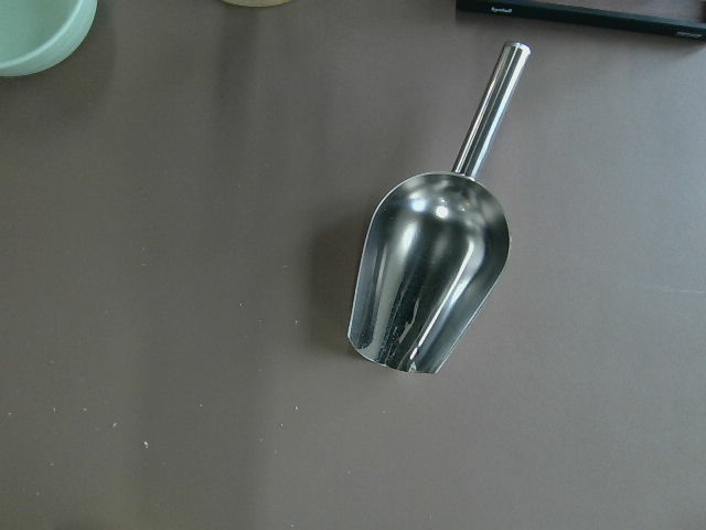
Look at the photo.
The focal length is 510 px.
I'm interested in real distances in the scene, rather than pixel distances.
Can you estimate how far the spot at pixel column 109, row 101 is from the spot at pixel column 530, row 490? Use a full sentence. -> A string stretched from the spot at pixel column 530, row 490 to the spot at pixel column 109, row 101 would measure 43.3 centimetres.
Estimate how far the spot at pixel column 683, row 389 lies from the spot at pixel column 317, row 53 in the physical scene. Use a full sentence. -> The distance separating the spot at pixel column 317, row 53 and the spot at pixel column 683, row 389 is roughly 38.3 centimetres.
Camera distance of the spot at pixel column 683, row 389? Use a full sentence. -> Relative to the camera, the spot at pixel column 683, row 389 sits at a depth of 39.3 centimetres.
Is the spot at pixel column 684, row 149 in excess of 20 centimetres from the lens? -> Yes.
